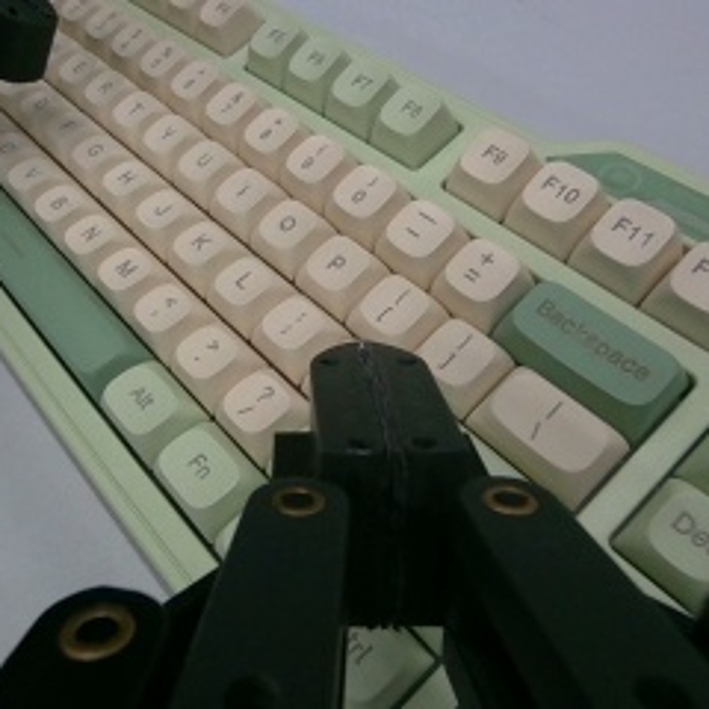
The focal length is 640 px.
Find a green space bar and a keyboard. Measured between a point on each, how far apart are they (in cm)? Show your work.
Green space bar: pixel (96, 347), depth: about 16.0 cm
Keyboard: pixel (208, 208), depth: about 18.2 cm
Difference across the image: about 4.7 cm
Depth difference = 18.2 - 16.0 = 2.2 cm
Straight-line distance = sqrt(difference across the image^2 + depth difference^2) = sqrt(4.7^2 + 2.2^2) = 5.2 cm
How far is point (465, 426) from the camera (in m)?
0.136
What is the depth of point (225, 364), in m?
0.148
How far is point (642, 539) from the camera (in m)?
0.115
